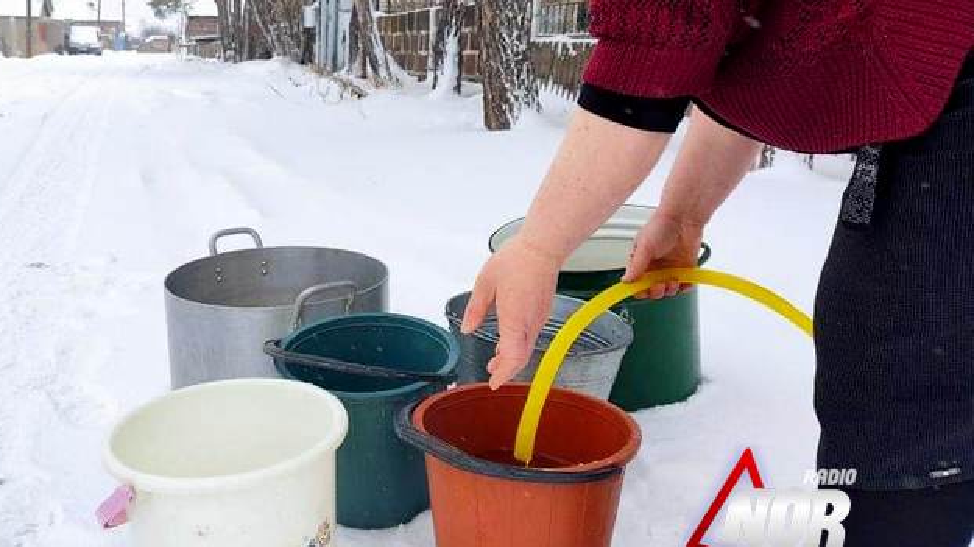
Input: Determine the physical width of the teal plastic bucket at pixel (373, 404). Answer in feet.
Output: Around 1.0ft.
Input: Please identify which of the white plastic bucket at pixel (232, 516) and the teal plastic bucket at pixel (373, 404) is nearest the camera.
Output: The white plastic bucket.
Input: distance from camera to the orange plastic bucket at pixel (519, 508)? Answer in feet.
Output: Around 4.1ft.
